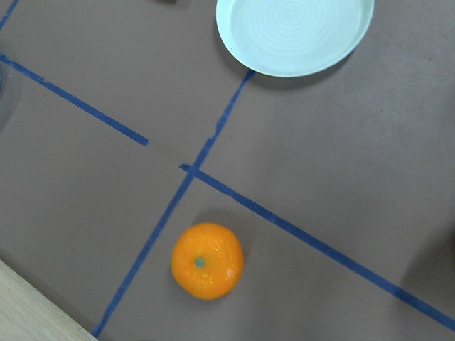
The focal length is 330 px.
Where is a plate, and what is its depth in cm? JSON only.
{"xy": [281, 38], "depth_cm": 40.3}
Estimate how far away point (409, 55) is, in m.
0.373
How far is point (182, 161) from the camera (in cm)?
40.6
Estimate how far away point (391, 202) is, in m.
0.349
